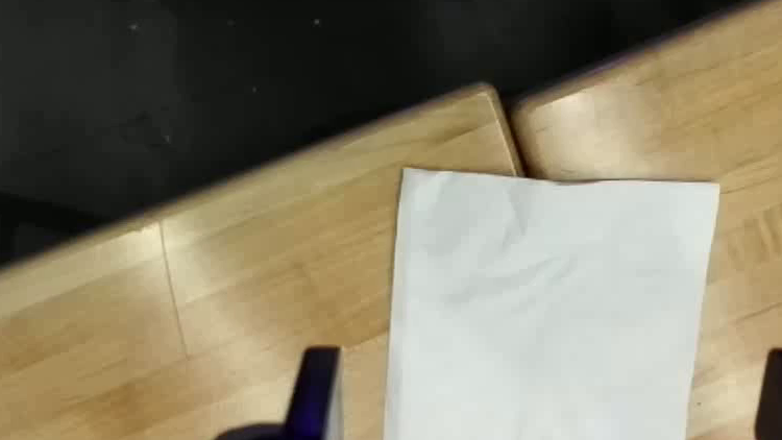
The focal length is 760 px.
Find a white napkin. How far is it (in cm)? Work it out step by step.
Position in the image: (552, 336)
Edges: (390, 327), (698, 341)
Size in pixels = √((698 − 390)² + (341 − 327)²) = 308 px
Real size ≈ 16.6 cm
Depth = focal length × real size / size in pixels = 760 × 16.6 / 308 = 41.0 cm
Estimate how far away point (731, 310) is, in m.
0.410
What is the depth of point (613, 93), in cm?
37.7
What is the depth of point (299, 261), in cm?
37.3
